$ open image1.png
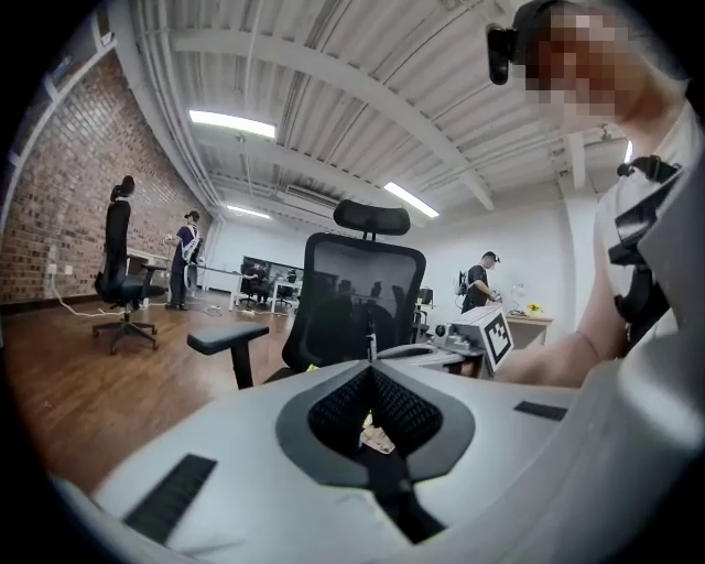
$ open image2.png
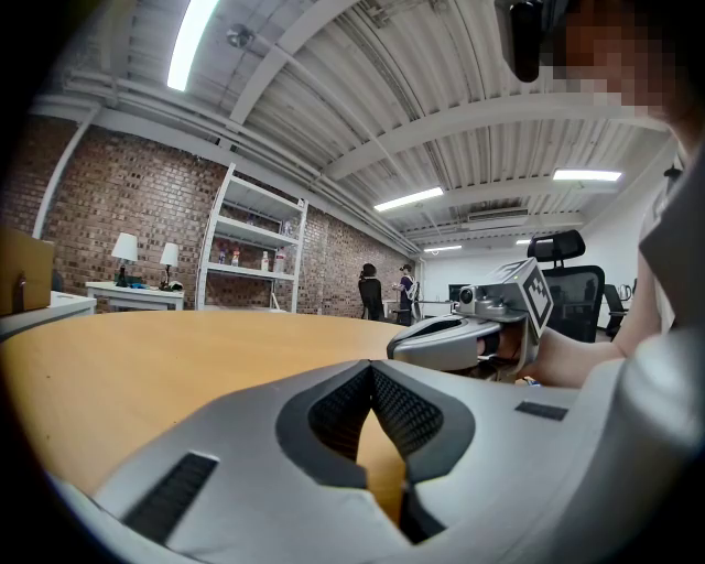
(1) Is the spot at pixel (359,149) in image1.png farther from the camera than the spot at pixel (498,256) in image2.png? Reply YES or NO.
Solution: NO.
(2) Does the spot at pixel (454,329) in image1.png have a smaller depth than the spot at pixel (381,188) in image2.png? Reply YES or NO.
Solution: YES.
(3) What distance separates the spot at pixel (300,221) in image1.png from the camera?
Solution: 4.38 m.
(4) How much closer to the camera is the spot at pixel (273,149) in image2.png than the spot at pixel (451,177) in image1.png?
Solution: 0.53 m.
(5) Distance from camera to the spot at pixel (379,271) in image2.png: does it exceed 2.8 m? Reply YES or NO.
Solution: YES.
